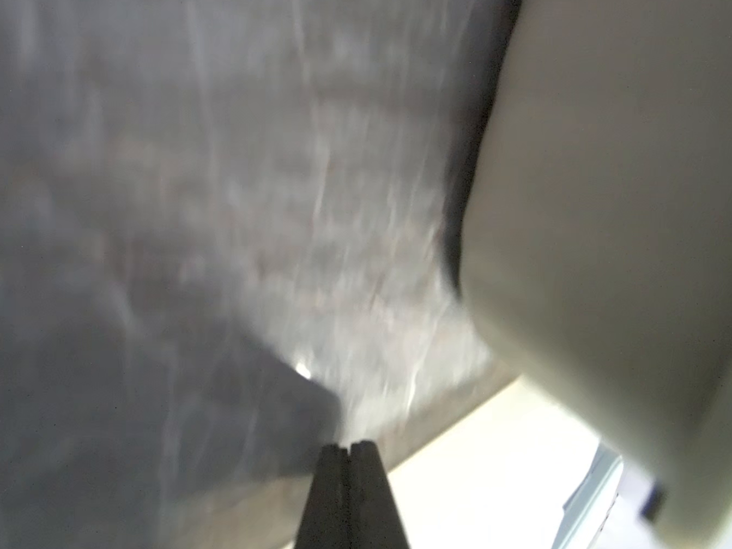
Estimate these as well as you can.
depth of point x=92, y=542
6.5 centimetres

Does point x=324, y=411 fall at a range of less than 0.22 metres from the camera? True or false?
true

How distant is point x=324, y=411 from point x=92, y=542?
5.0 centimetres

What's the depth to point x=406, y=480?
12.9 centimetres

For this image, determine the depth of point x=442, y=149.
8.9 centimetres

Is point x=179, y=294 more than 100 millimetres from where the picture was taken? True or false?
false

